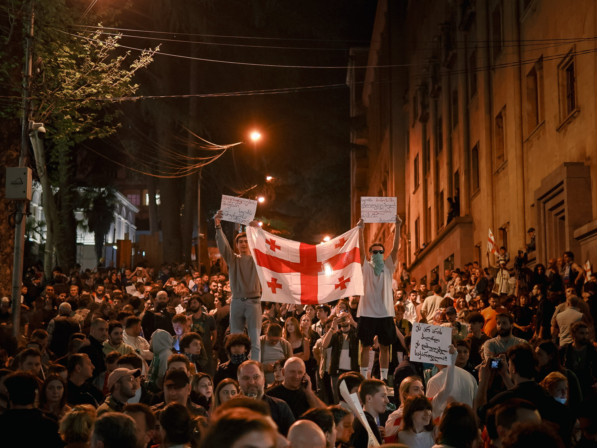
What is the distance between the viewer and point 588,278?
16.5 metres

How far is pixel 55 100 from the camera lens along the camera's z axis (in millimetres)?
21359

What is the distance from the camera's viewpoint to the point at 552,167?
2133cm

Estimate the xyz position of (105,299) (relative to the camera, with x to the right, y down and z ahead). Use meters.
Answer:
(-5.07, 1.98, 20.07)

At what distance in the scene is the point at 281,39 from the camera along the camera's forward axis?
40.1 meters

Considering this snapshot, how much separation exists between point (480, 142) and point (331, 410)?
24.0 metres

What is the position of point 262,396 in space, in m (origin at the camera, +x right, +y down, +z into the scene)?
(-0.36, 1.71, 7.58)

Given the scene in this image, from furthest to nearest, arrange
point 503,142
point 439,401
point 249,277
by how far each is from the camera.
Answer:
point 503,142 → point 249,277 → point 439,401

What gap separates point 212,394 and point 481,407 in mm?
3271

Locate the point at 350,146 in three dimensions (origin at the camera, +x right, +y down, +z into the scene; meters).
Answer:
(4.74, -7.05, 69.34)

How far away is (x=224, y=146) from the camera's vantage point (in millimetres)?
39308

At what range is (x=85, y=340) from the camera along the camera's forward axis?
36.0ft

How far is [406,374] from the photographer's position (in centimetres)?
1042

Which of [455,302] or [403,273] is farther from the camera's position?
[403,273]

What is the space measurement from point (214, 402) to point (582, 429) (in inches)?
146

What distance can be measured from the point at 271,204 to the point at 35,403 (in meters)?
45.7

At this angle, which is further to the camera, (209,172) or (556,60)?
(209,172)

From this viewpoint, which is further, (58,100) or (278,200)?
(278,200)

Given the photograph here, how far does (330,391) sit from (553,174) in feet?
33.6

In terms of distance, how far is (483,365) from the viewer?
769 centimetres

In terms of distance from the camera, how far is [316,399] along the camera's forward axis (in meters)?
7.98

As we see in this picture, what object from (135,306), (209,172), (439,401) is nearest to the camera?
(439,401)

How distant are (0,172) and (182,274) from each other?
10657mm
